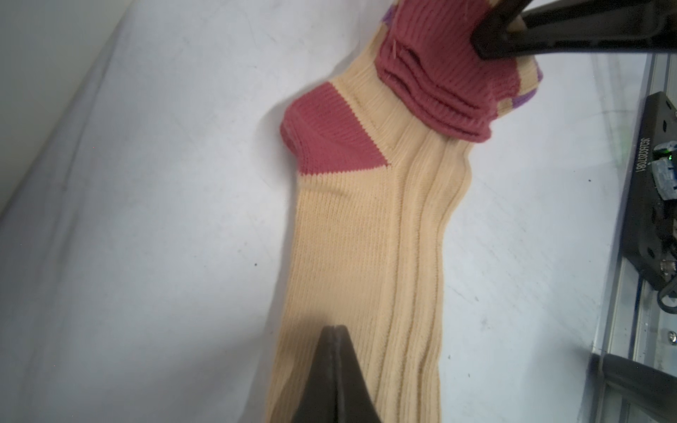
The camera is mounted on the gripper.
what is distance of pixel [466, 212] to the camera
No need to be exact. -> Approximately 14cm.
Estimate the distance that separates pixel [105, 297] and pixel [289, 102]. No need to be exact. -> approx 10cm
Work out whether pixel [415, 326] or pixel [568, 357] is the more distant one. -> My answer is pixel [568, 357].
